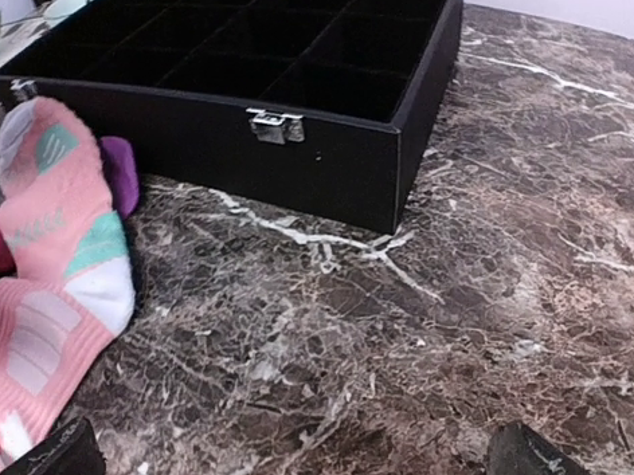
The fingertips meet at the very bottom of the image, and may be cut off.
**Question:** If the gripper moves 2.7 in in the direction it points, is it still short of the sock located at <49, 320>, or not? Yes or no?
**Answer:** yes

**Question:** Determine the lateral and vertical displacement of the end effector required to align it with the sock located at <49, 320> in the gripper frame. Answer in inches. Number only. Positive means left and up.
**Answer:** (5.5, -2.4)

